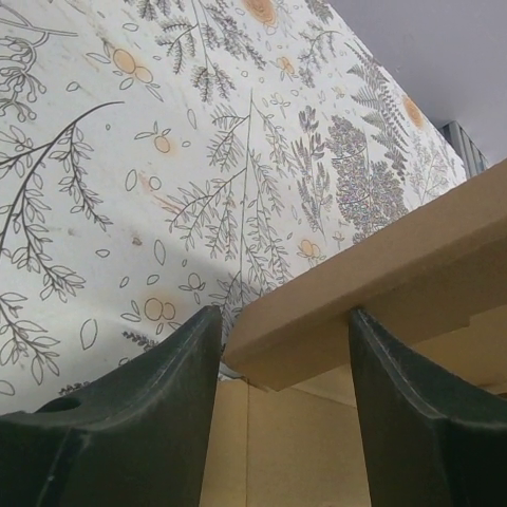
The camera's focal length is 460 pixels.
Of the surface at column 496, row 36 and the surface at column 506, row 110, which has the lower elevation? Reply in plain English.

Of the surface at column 496, row 36 and the surface at column 506, row 110, the surface at column 506, row 110 is lower.

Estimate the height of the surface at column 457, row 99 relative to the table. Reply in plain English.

Relative to the table, the height of the surface at column 457, row 99 is 2.1 cm.

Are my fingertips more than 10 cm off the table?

no

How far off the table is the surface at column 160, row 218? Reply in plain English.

Measured up from the table, the surface at column 160, row 218 is at 0.0 cm.

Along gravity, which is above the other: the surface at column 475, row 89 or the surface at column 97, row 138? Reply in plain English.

Of the surface at column 475, row 89 and the surface at column 97, row 138, the surface at column 475, row 89 is higher.

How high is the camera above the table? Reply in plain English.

The lens's height over the table is 14.8 cm.

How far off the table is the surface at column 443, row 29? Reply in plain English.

Measured up from the table, the surface at column 443, row 29 is at 5.5 cm.

